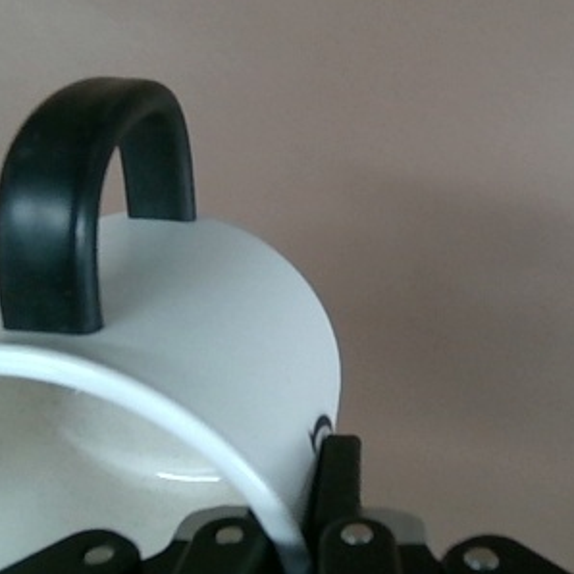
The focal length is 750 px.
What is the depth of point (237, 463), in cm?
11.5
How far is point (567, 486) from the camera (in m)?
0.491
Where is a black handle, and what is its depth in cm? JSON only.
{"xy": [56, 164], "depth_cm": 11.3}
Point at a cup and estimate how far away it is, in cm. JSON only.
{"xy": [164, 391], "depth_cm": 11.3}
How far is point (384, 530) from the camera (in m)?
0.119
